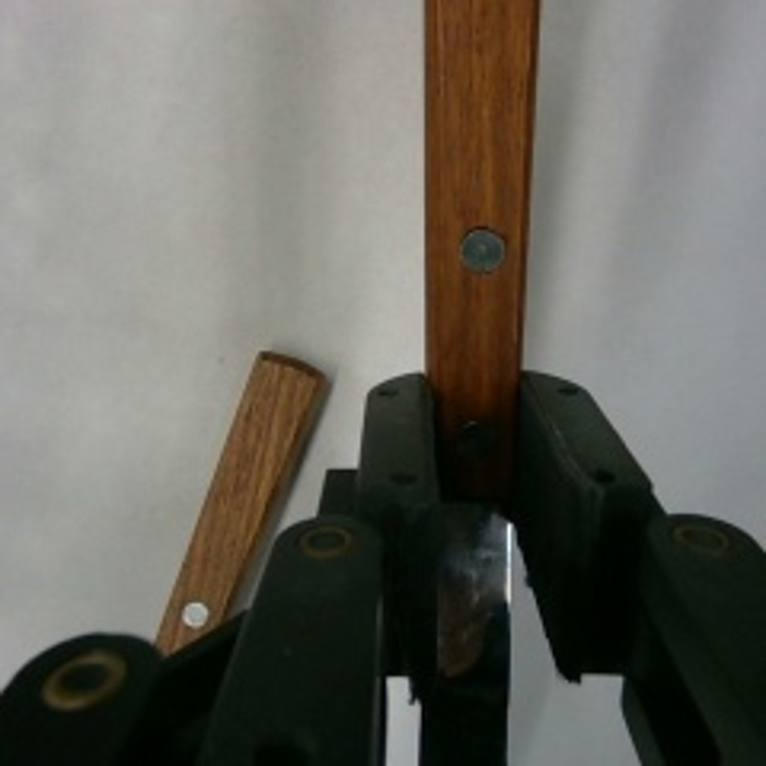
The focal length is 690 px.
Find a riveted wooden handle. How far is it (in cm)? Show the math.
Position in the image: (285, 387)
Endpoints: (207, 498), (267, 520)
Size in the image = √((267 - 207)² + (520 - 498)²) = 64 px
True size ≈ 1.5 cm
Depth = focal length × true size / size in the image = 690 × 1.5 / 64 = 16.2 cm
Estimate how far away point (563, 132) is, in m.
0.16
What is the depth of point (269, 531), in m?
0.17
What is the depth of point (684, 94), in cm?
16.5
